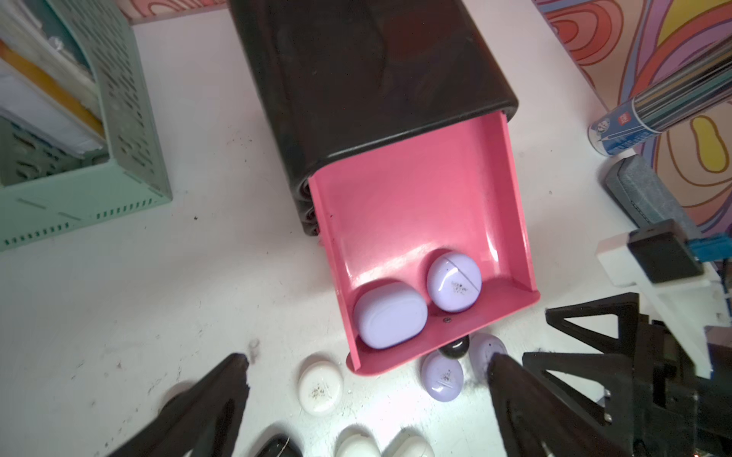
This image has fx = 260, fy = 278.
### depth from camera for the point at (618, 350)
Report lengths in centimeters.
25.1

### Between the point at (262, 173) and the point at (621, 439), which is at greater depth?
point at (262, 173)

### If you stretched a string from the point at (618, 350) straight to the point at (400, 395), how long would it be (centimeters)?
22.5

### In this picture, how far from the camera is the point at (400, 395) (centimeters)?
29.6

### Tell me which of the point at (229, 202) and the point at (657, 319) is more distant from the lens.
point at (229, 202)

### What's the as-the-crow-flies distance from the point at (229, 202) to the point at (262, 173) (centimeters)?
5.2

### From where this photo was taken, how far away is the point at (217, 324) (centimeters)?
28.5

